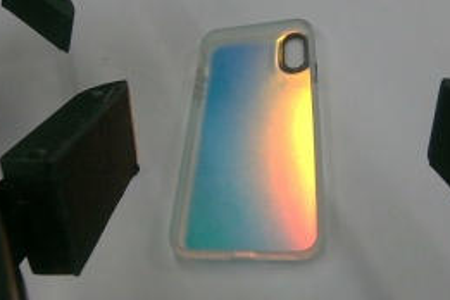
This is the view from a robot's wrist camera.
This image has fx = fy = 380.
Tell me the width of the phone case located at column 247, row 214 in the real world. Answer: Roughly 0.075 metres
